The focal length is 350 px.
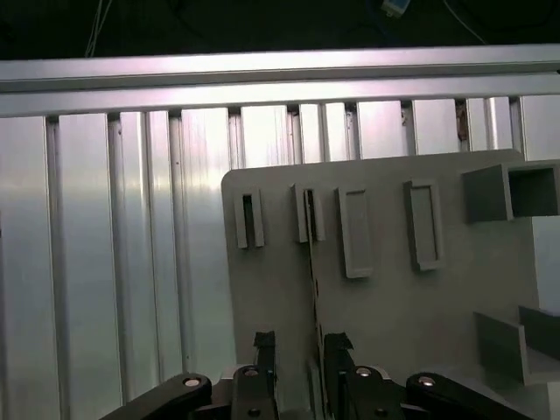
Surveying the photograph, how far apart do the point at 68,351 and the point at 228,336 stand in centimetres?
10.4

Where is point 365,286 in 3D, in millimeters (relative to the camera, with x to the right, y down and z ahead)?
(56, 47, 227)

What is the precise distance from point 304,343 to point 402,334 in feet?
0.216

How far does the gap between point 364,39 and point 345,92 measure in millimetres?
990

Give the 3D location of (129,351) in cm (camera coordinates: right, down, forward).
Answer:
(-9.9, 9.0, 22.5)

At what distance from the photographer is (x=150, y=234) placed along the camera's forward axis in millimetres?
229

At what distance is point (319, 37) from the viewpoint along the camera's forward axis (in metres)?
1.074

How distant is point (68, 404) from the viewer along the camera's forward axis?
0.221 metres

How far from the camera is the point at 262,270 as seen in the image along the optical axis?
0.224 metres

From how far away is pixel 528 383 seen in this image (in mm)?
193

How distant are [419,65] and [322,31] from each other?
95.6cm

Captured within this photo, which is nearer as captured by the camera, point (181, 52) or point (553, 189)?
point (553, 189)

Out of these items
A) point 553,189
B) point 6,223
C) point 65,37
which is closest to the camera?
point 553,189

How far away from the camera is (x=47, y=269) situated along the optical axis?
22.4cm

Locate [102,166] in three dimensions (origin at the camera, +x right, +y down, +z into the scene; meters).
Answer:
(-0.118, -0.032, 0.228)

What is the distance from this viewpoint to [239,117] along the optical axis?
0.239 meters

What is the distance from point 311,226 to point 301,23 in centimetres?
105.4

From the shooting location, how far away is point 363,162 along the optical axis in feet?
0.752

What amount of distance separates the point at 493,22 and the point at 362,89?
1.222 m

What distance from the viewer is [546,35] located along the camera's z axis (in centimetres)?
113.5

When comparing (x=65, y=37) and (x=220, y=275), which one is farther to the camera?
(x=65, y=37)

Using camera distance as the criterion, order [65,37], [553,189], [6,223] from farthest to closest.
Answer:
[65,37], [6,223], [553,189]

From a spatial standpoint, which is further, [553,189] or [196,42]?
[196,42]
